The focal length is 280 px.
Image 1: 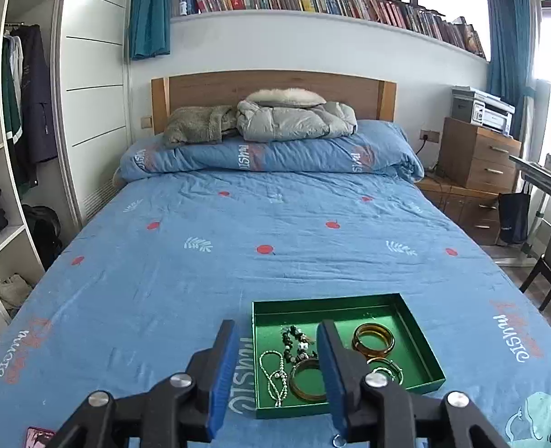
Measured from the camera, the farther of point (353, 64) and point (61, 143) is point (353, 64).
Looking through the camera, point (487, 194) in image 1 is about 1.5 meters away.
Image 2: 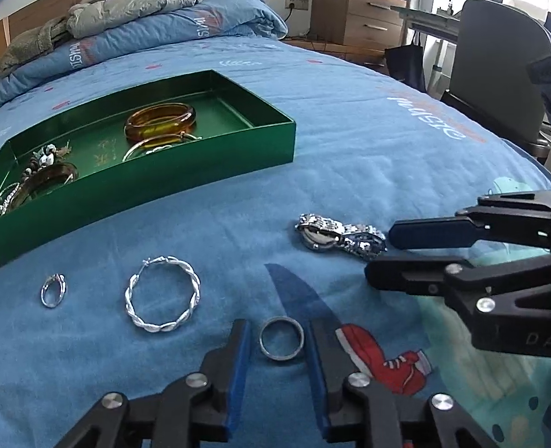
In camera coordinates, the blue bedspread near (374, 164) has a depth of 0.2 meters.
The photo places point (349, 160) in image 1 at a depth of 1.3 meters.
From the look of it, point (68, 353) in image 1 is 0.4 meters from the camera.
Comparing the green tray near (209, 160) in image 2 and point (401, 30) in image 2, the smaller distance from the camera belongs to the green tray near (209, 160) in image 2.
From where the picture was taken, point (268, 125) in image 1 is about 1.3 meters away.
